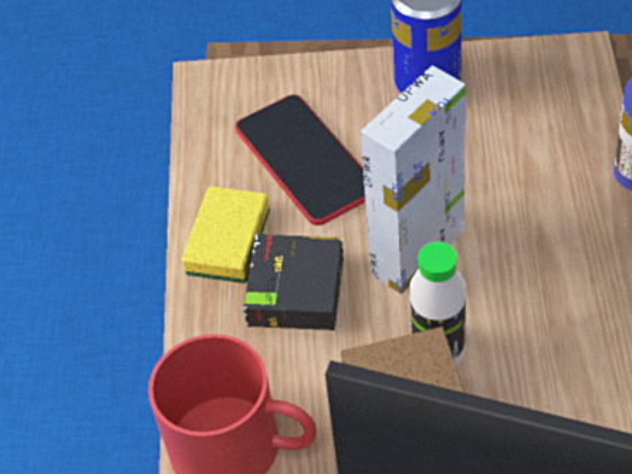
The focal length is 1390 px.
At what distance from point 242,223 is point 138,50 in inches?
54.15

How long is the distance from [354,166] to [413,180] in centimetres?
18.8

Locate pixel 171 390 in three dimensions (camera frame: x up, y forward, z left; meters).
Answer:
(-0.122, 1.119, 0.114)

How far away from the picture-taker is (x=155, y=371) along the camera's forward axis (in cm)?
108.1

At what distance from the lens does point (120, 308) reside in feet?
7.26

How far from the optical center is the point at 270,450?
1.11m

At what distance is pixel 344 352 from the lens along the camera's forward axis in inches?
43.32

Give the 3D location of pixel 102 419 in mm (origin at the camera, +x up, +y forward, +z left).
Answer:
(-269, 2093, 313)

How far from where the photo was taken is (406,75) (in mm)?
1333

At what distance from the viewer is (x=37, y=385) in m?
2.14

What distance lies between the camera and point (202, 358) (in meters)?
1.12

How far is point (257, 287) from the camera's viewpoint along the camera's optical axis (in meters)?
1.20

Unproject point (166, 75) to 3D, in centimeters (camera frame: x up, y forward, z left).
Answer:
(28.9, 251.9, 26.6)

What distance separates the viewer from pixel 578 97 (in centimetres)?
134.9
